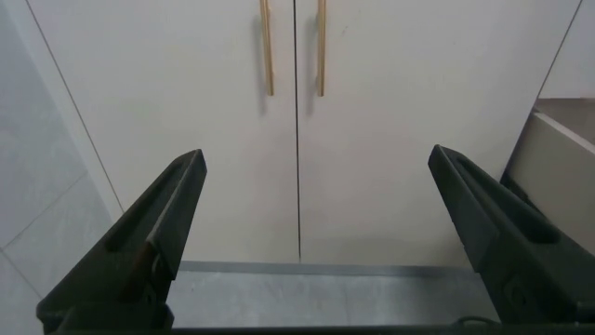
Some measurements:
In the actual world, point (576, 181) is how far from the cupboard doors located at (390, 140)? approx. 26.5cm
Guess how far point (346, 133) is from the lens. approx. 52.3cm
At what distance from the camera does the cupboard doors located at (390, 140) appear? approx. 52.6cm
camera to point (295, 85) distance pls approx. 48.0cm
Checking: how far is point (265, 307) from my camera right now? approx. 75.9cm
